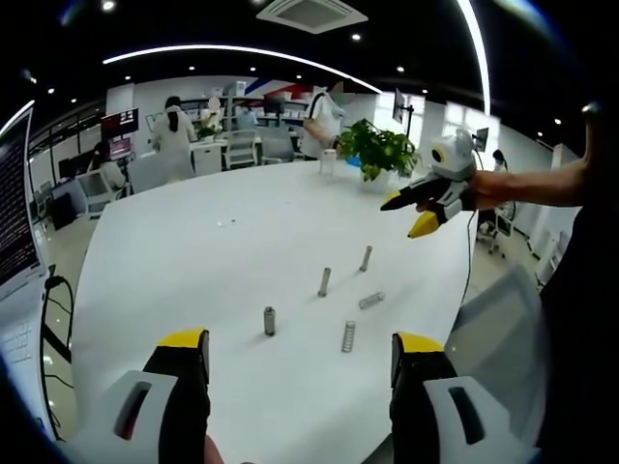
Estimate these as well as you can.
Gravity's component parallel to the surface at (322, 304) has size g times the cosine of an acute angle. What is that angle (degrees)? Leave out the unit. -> 90
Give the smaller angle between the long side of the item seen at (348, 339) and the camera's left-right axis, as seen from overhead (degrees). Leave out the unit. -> 77
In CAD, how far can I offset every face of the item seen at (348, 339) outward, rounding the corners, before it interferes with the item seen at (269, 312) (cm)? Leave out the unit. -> 9.7
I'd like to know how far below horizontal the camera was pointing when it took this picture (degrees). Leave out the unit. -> 30
